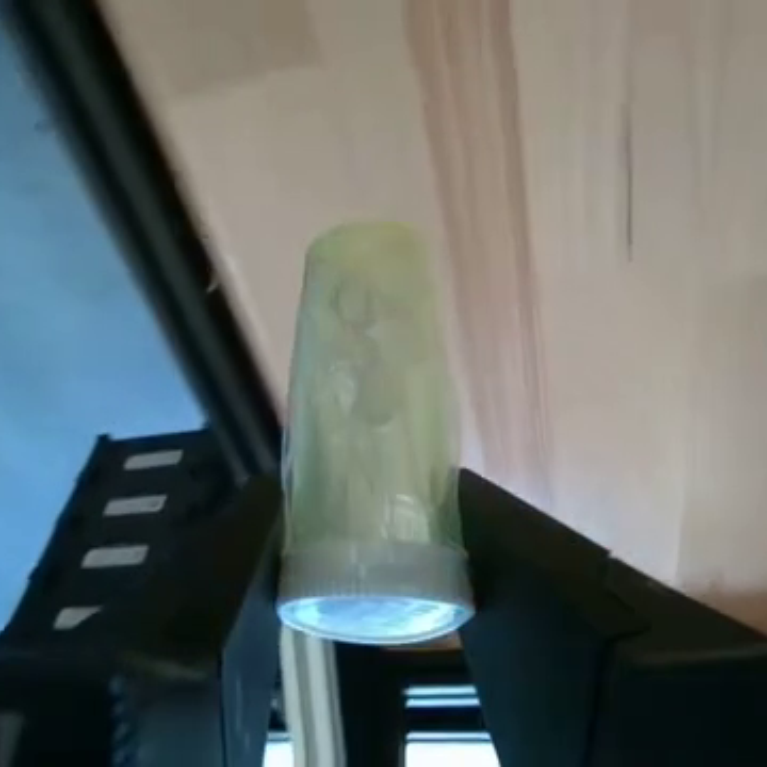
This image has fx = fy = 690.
[request] In this image, is the pale yellow bottle narrower than 1 cm? Answer yes or no.
[reply] No.
[request] Can you tell how far the pale yellow bottle is from the camera? Report lengths in cm. Digits only.
[reply] 8.4
[request] What length does the pale yellow bottle have? Report lengths in cm. Digits only.
[reply] 6.5
